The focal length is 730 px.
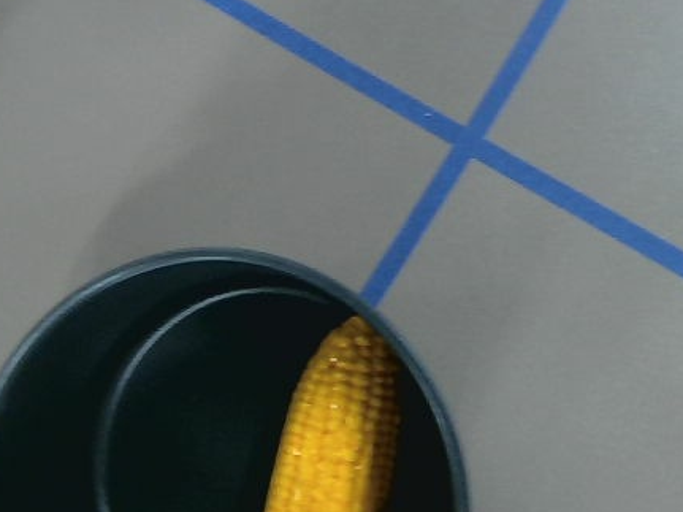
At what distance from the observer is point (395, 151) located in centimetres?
33.0

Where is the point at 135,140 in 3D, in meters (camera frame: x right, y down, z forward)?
(-0.098, -0.055, 0.346)

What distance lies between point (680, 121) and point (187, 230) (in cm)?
22.5

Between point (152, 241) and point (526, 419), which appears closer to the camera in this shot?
point (526, 419)

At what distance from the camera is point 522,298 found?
31.9cm

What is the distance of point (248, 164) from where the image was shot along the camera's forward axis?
339 millimetres

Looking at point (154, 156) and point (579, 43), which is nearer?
point (579, 43)

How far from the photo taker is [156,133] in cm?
34.5

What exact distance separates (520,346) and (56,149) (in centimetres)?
23.6

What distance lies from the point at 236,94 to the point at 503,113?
0.405 ft

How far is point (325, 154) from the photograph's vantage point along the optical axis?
0.334 metres

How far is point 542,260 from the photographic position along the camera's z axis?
31.9cm

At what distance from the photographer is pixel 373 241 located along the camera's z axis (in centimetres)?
32.9

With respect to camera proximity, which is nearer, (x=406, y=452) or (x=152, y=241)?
(x=406, y=452)

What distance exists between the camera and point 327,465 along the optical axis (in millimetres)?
291

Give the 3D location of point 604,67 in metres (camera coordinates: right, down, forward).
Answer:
(0.116, -0.083, 0.321)

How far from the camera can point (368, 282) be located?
0.328 metres

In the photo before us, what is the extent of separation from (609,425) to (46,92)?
301 millimetres

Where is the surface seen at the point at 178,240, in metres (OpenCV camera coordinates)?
(-0.076, -0.007, 0.340)

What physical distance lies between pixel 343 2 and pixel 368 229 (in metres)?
0.108

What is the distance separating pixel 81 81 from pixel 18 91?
3.3cm
